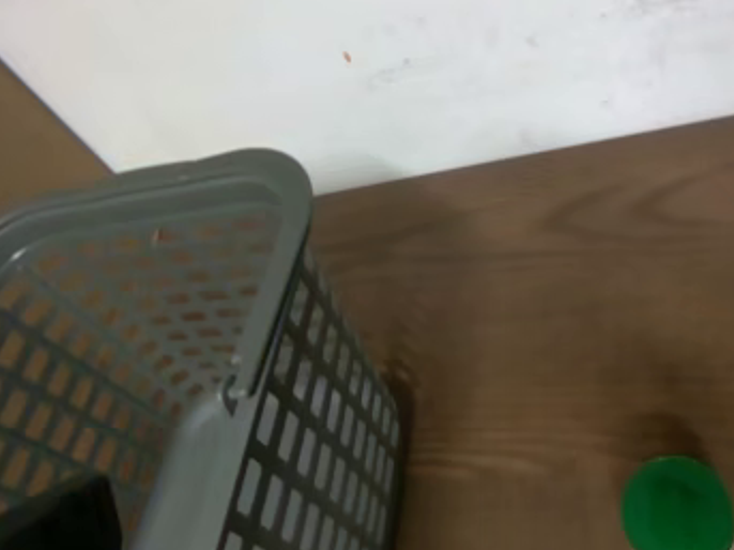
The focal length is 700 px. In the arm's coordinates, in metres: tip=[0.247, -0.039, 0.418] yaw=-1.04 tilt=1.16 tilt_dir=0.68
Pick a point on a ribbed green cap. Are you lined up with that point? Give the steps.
Ribbed green cap: pixel (677, 501)
Spot straight below the gripper: below the image
Error right in the image ~ 0.037 m
Error up in the image ~ 0.119 m
Image right, in the arm's axes = (cos(yaw), sin(yaw)) = (cos(-1.04), sin(-1.04)) = (0.506, -0.862)
Image up, in the arm's axes = (-sin(yaw), cos(yaw)) = (0.862, 0.506)
Move = error right * image right + error up * image up = 0.037 * (0.506, -0.862) + 0.119 * (0.862, 0.506) = (0.121, 0.028) m
New position = tip + move = (0.247, -0.039) + (0.121, 0.028) = (0.368, -0.011) m
Distance to move = sqrt(0.121**2 + 0.028**2) = 0.124 m
Lined up (within 0.02 m)? 0.124 >= 0.02, so no
